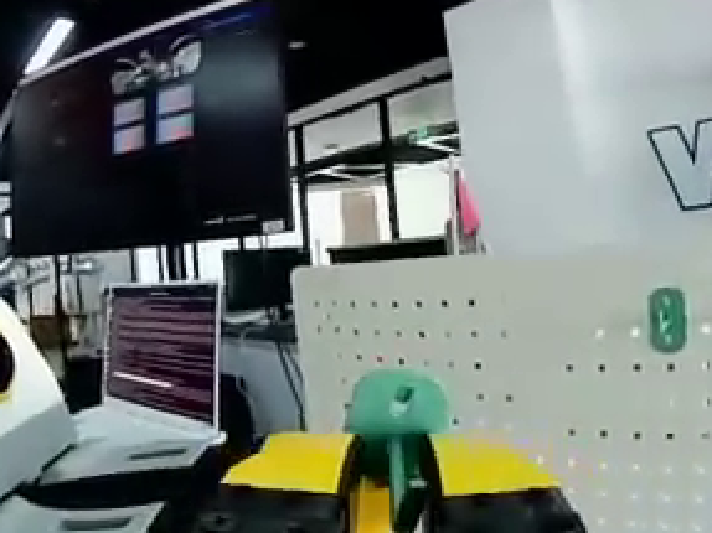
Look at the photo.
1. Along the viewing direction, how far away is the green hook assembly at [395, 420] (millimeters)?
121 mm
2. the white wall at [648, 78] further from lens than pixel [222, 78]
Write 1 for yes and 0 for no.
1
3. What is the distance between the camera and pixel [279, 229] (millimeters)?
672 mm
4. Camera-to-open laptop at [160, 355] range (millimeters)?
844 mm
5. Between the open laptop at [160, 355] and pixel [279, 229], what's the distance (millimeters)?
354 mm
